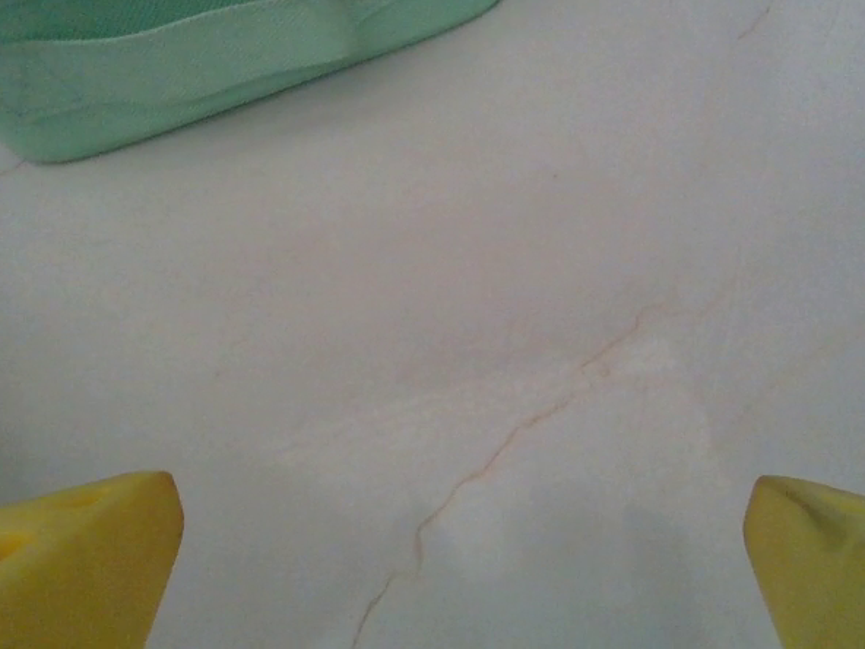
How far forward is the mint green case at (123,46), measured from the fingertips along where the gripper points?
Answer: About 14.0cm along the axis.
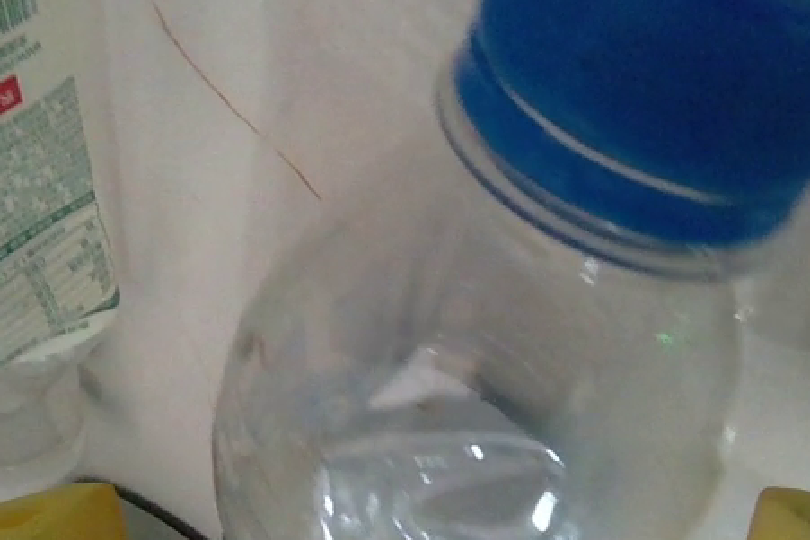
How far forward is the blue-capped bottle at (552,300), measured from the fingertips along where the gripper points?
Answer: About 2.6cm along the axis.
